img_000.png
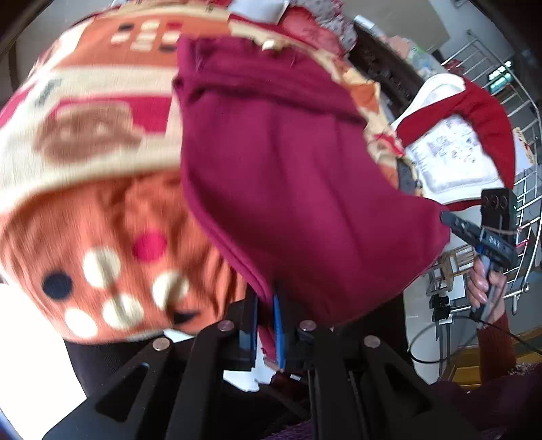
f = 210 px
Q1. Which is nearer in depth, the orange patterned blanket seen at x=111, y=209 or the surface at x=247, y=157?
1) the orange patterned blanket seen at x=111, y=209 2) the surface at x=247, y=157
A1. 1)

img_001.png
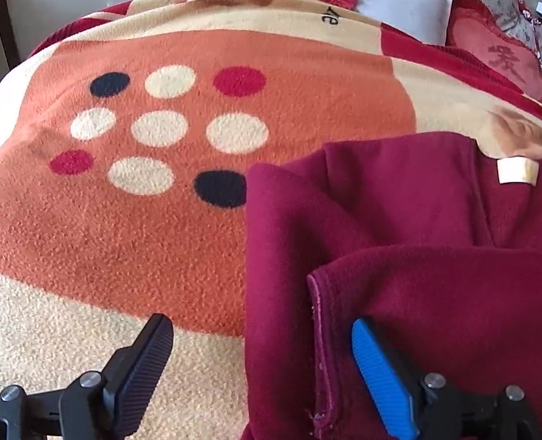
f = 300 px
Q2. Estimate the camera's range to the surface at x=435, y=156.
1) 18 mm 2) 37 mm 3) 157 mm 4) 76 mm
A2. 3)

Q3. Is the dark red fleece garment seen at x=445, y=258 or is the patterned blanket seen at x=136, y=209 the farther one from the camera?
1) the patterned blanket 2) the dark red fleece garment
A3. 1)

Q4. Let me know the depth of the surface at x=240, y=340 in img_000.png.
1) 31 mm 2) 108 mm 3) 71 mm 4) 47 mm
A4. 3)

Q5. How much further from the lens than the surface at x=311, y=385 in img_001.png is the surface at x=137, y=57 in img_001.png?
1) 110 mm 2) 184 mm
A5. 1)

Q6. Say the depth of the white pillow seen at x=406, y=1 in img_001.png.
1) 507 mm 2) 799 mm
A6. 1)

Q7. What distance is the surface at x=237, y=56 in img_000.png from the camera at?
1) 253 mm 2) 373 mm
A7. 1)

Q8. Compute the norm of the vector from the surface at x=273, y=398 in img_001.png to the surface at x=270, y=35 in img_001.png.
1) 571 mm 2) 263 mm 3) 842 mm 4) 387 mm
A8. 2)

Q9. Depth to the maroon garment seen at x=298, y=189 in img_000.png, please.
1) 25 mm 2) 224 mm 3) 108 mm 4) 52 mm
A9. 2)

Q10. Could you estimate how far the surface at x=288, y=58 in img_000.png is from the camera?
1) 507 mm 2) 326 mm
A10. 2)

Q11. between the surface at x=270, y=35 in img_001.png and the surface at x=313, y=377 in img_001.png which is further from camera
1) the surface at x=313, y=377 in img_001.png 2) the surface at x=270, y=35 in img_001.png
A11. 2)

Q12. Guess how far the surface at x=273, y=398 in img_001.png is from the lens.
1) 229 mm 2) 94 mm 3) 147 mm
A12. 2)

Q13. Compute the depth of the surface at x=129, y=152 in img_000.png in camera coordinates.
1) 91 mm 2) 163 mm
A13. 2)

